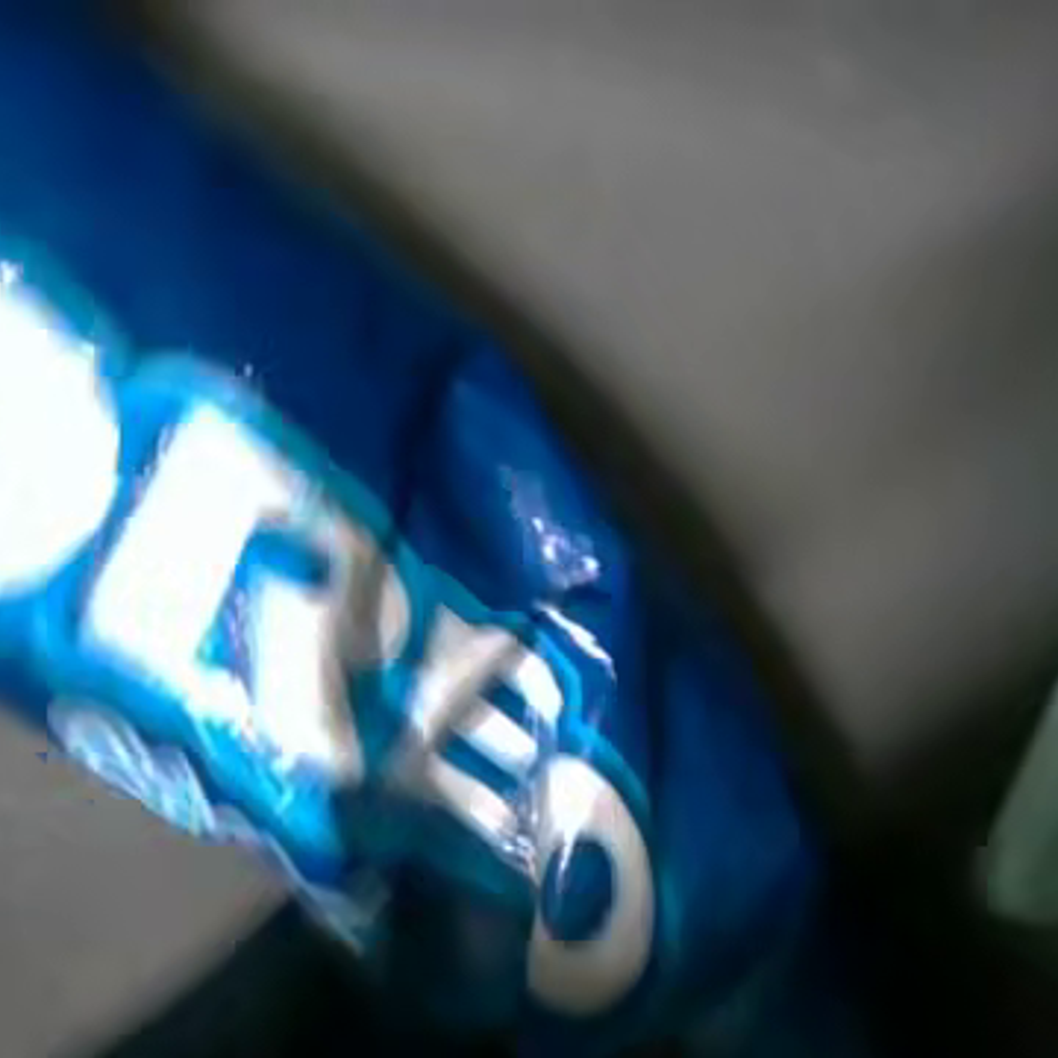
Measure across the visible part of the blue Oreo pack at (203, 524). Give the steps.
True size ≈ 4.6 cm
Endpoints: (56, 737), (386, 261)
Size in the image = √((386 - 56)² + (737 - 261)²) = 579 px
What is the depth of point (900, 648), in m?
0.096
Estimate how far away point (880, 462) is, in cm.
9.4
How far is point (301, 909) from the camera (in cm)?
7.4
